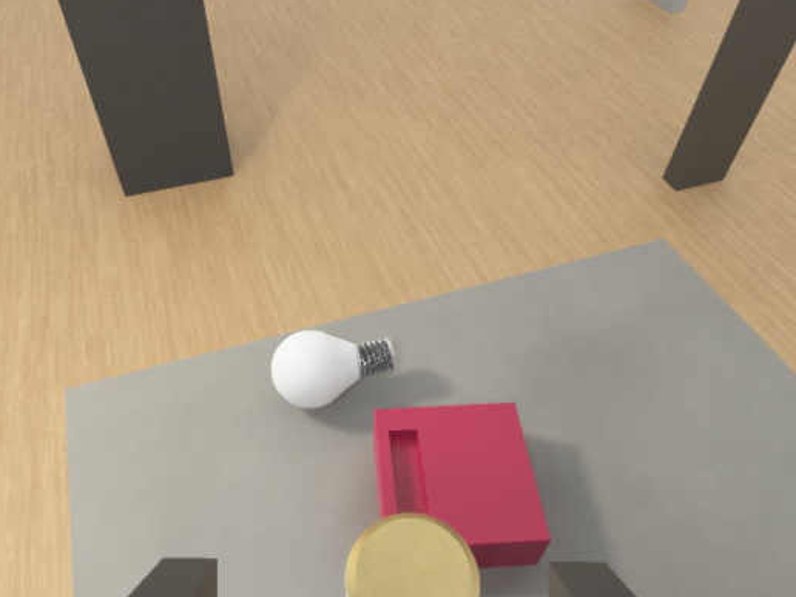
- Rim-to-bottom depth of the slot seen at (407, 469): 0.4 inches
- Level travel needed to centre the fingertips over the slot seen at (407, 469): 5.3 inches
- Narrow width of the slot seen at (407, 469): 0.7 inches
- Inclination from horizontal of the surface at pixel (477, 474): 0 deg
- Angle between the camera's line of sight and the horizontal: 47 deg
